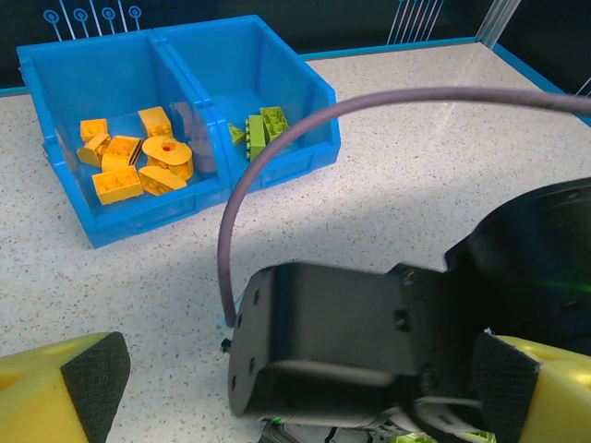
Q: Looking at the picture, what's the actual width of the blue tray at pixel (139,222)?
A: 30.8 centimetres.
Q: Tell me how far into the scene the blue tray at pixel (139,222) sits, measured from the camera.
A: 37.5 centimetres.
